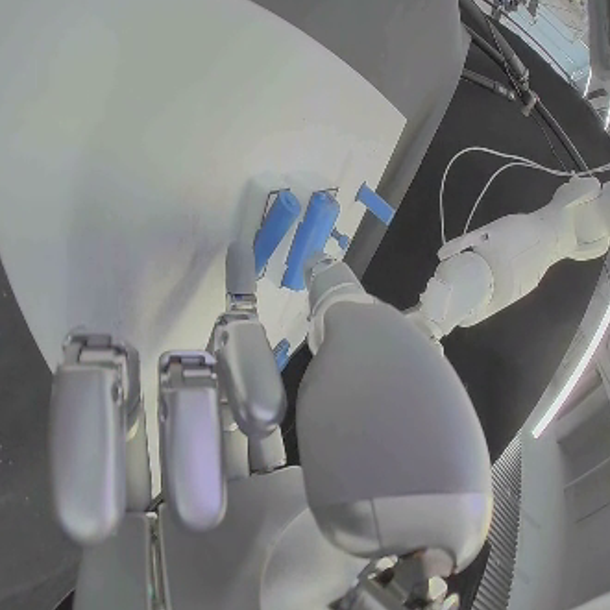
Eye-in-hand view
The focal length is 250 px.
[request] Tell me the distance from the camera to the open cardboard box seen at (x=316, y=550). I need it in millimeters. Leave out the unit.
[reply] can't see any open cardboard box
